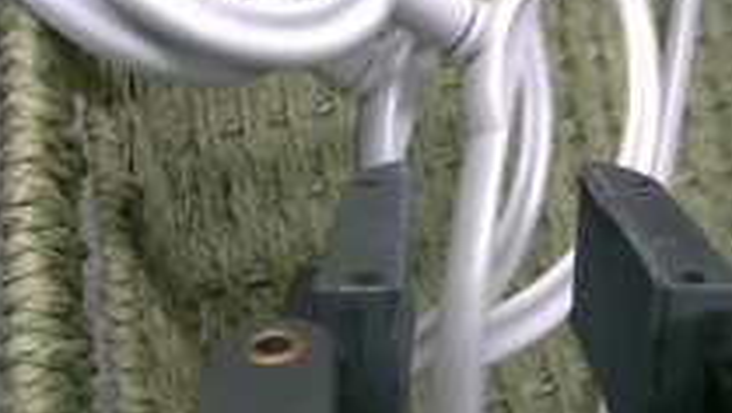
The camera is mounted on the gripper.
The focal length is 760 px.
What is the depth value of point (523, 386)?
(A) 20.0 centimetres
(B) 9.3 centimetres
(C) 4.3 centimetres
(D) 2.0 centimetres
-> A
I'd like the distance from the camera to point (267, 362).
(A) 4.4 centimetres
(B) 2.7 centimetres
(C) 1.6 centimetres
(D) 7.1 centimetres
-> D
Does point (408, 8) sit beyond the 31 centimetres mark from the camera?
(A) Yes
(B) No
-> B
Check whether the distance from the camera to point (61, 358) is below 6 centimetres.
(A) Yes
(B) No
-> B
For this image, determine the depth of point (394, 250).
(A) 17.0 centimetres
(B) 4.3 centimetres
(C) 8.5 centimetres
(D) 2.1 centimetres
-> C
